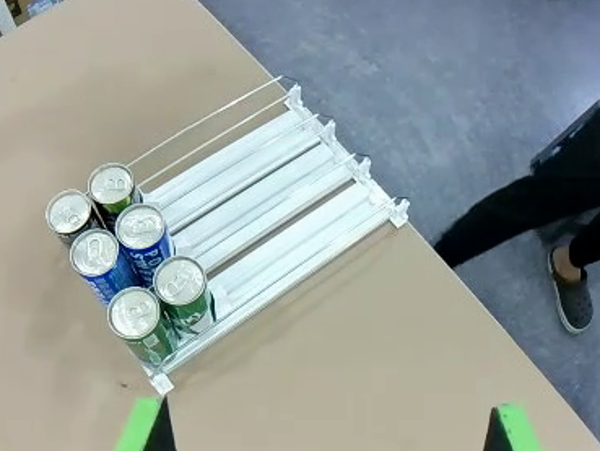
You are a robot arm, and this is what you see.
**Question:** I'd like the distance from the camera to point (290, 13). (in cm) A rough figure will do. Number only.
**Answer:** 209

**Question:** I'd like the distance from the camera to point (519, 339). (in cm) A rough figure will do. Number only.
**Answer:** 165

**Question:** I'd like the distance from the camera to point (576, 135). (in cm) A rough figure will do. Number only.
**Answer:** 105

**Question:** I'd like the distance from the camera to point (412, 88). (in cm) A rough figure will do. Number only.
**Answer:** 199

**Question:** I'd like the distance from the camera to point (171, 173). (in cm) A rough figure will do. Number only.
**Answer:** 77

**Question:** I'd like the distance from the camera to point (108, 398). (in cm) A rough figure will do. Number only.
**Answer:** 64

